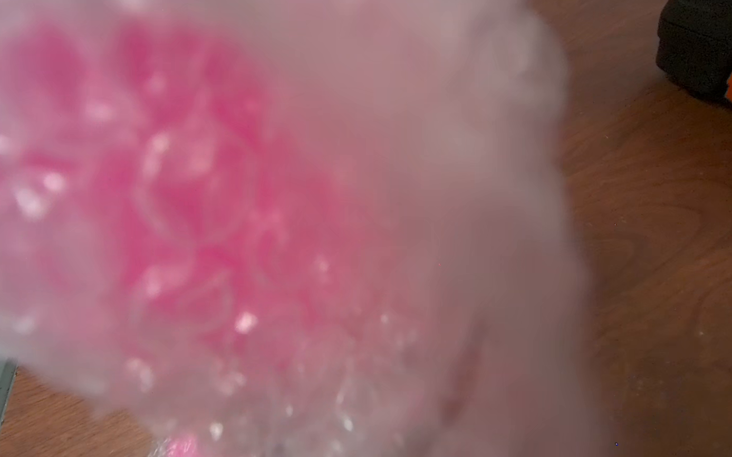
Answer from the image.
Prompt: quick q: the spot at (116, 412) farther from cam than the spot at (559, 10)?
Response: No

Prompt: Which of the two, the spot at (671, 298) or the spot at (247, 446), is further from the camera?
Response: The spot at (671, 298)

Prompt: What is the direct line distance between the spot at (116, 412) and the spot at (671, 298) (m)? A rough figure will do.
Response: Around 0.25 m

Prompt: Please compute the straight-line distance between the spot at (247, 446) and the spot at (559, 10). (Unit: m) A rough figure will do.
Response: Around 0.37 m

